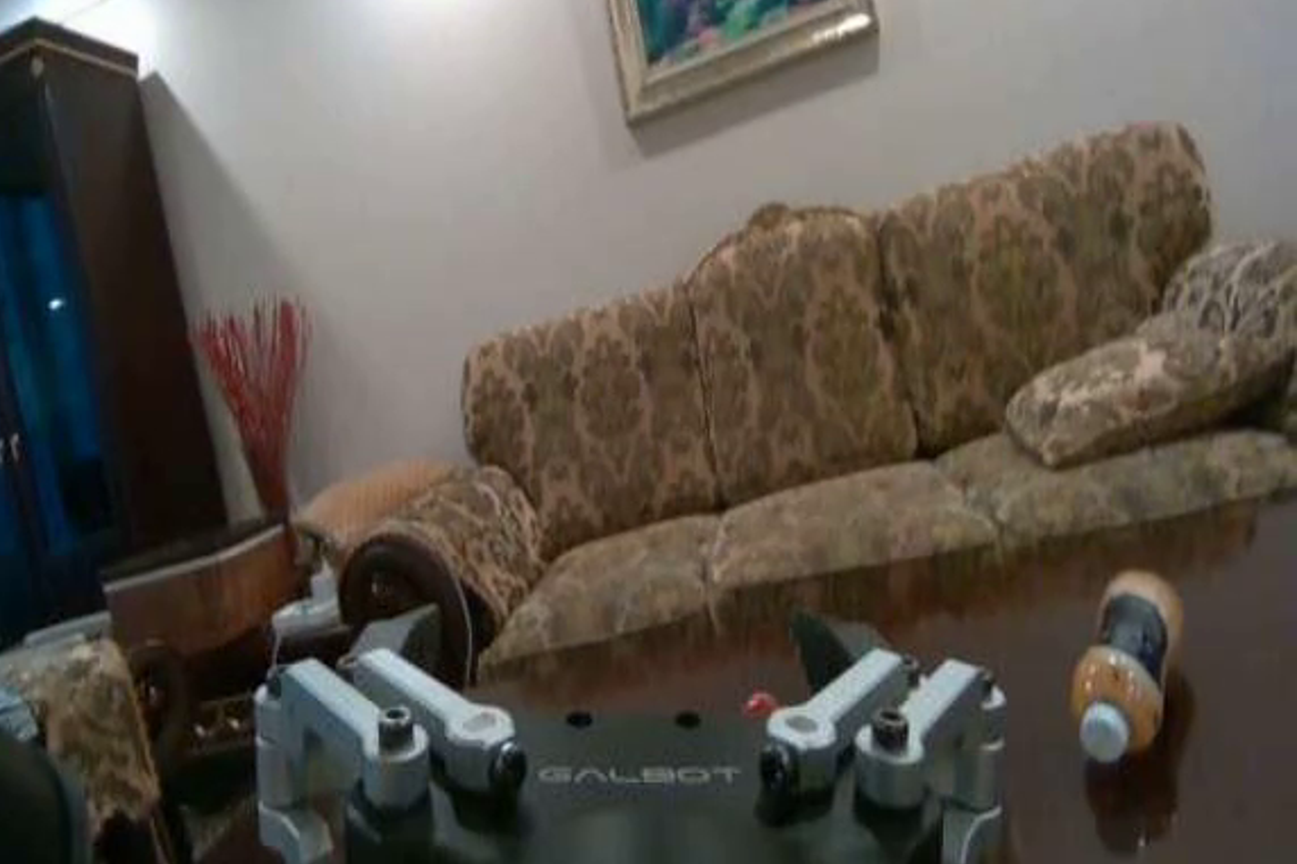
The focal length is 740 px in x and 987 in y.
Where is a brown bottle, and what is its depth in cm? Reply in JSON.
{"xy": [1121, 667], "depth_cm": 61.7}
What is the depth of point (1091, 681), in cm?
62.5
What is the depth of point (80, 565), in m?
2.531
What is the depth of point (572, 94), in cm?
246.3
